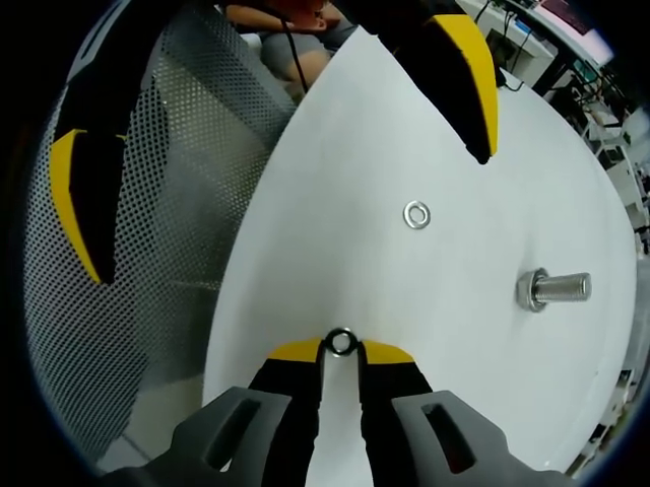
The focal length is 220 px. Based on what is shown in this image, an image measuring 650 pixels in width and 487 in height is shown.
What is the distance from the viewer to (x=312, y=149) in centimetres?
14.8

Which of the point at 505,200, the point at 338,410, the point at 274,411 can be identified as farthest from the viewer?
the point at 505,200

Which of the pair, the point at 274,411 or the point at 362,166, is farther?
the point at 362,166

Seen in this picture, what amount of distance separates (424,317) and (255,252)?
11.7cm

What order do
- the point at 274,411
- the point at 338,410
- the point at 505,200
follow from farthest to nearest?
the point at 505,200
the point at 338,410
the point at 274,411

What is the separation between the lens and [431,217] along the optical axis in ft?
0.447

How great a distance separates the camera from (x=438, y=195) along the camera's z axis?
5.48 inches

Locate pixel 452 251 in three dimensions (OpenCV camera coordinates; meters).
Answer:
(0.082, 0.002, 0.132)

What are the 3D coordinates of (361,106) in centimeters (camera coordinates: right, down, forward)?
(2.4, -12.3, 15.6)

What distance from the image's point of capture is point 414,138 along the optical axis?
0.148 meters

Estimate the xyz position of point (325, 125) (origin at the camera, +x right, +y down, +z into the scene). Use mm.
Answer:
(-6, -98, 152)

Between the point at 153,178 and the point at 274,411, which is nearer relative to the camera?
the point at 274,411

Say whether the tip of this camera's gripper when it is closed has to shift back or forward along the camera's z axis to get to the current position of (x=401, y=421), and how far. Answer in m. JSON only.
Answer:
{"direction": "back", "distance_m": 0.080}

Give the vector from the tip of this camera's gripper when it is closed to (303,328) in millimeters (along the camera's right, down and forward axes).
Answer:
(-22, -12, 0)

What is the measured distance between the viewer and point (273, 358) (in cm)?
8.4

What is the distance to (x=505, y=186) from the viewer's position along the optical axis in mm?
140

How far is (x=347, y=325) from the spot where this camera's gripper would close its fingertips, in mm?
16

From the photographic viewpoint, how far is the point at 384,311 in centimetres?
12.6

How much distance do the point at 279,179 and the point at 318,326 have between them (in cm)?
10.2

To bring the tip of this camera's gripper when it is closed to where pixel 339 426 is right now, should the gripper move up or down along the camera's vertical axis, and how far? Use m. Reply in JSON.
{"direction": "down", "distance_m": 0.062}

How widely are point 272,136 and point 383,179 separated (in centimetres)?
10.2

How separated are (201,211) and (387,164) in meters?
0.140

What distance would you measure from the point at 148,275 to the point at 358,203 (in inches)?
6.25

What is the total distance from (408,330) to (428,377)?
4.1cm

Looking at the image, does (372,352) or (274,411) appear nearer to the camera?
(274,411)

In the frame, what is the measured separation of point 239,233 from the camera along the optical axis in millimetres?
138

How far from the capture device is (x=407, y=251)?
133 millimetres
